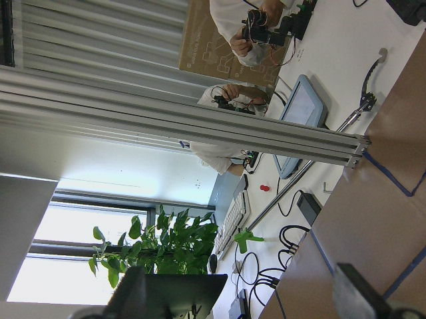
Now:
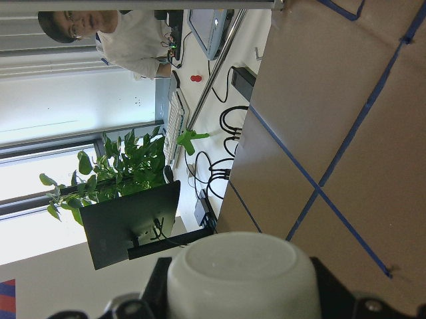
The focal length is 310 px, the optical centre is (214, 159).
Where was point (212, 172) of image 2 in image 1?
[259, 276]
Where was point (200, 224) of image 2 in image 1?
out of view
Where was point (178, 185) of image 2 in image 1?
[224, 279]
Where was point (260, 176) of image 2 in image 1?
[307, 295]
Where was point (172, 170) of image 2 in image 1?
[217, 260]
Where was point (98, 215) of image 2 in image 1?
[149, 285]
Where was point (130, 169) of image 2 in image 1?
[173, 246]
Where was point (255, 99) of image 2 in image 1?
[317, 226]
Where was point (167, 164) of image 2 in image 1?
[214, 253]
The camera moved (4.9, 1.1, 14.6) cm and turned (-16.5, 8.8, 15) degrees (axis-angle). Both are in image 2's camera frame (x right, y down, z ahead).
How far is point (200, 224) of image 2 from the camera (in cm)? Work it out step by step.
In image 1: out of view, so can't triangulate
Estimated depth ≈ 127.2 cm
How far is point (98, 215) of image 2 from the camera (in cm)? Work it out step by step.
In image 1: (149, 285)
Lens distortion: small
With the camera's turn undone = (149, 285) rotated by (16.5, -8.8, -15) degrees = (127, 211)
Parallax in x = 127 - 98 = 29 px
Pixels from centre = 127 - 214 = -87 px
Depth = (focal length · move right - pixels from centre · move ahead) / parallax = (310 · 4.9 - (-87) · 14.6) / 29 = (1519 - (-1270.2)) / 29 = 2789.2 / 29 = 96.2 cm
